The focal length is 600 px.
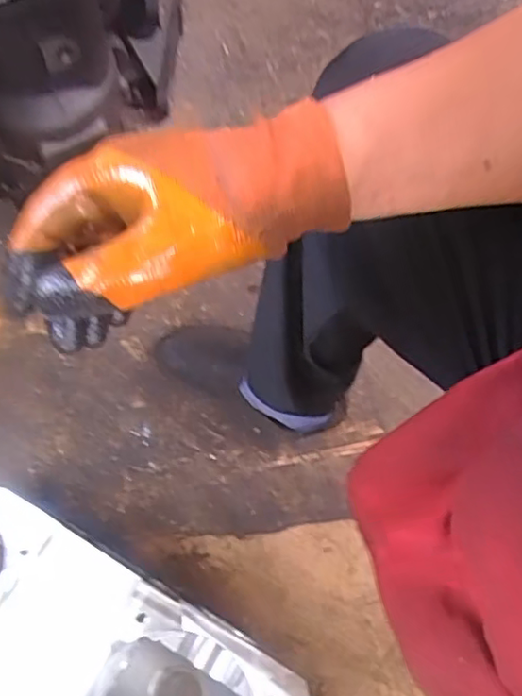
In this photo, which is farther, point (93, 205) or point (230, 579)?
point (230, 579)

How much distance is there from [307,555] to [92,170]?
602 mm

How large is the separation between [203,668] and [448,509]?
32.6cm

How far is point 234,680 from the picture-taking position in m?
0.604

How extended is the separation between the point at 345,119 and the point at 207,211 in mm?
81

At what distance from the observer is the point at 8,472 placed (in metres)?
0.749

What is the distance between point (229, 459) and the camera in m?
0.786

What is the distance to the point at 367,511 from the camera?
0.630 metres

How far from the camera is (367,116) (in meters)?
0.292

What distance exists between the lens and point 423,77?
30.6 centimetres

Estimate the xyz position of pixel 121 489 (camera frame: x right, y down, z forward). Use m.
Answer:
(-0.186, 0.187, 0.756)

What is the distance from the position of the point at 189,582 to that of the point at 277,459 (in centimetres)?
19.2

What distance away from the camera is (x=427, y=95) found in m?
0.302

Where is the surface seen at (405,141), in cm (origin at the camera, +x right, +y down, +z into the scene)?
(6.4, -9.5, 30.1)

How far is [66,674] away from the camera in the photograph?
1.841 feet

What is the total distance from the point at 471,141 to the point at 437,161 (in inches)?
0.74

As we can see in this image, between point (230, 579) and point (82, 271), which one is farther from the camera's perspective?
point (230, 579)

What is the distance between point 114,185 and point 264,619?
1.979 ft

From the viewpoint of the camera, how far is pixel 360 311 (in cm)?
49.1

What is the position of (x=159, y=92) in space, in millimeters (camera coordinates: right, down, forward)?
(-168, -396, 961)
